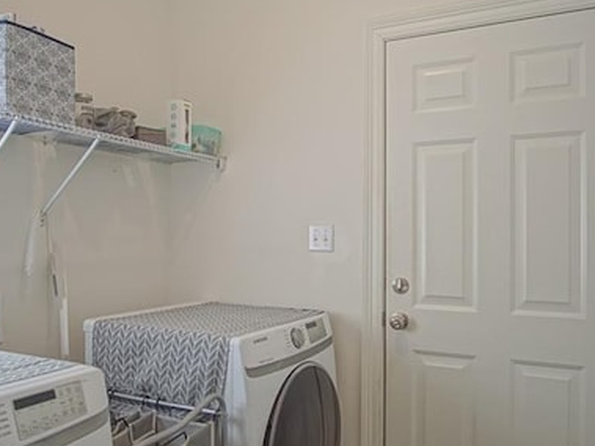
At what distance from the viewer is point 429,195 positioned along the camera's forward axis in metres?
2.10

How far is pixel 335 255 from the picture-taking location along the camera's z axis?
7.30ft

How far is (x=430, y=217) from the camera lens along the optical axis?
6.86ft

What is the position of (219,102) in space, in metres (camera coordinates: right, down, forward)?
(-0.35, -0.53, 2.50)

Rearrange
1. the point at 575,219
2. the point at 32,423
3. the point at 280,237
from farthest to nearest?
the point at 280,237, the point at 575,219, the point at 32,423

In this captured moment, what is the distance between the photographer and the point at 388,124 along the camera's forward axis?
7.12ft

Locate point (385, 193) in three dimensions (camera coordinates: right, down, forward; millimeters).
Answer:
(339, -109, 2166)

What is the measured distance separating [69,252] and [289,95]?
1.08 meters

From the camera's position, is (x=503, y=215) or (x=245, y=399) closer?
(x=245, y=399)

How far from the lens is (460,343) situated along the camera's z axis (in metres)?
2.02

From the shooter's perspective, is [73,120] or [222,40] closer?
[73,120]

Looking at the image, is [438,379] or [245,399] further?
[438,379]

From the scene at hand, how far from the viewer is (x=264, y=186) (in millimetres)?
2373

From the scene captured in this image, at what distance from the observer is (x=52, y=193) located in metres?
2.00

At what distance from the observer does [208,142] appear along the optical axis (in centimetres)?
239

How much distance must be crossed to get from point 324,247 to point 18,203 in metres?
1.13

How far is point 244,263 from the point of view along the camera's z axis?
7.90 ft

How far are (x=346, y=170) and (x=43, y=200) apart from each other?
1134 mm

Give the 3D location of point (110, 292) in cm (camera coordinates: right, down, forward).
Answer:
(-76, 29, 223)

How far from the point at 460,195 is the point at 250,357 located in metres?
1.00

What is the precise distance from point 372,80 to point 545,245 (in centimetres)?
88

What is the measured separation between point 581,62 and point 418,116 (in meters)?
0.56

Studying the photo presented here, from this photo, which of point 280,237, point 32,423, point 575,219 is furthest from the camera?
point 280,237
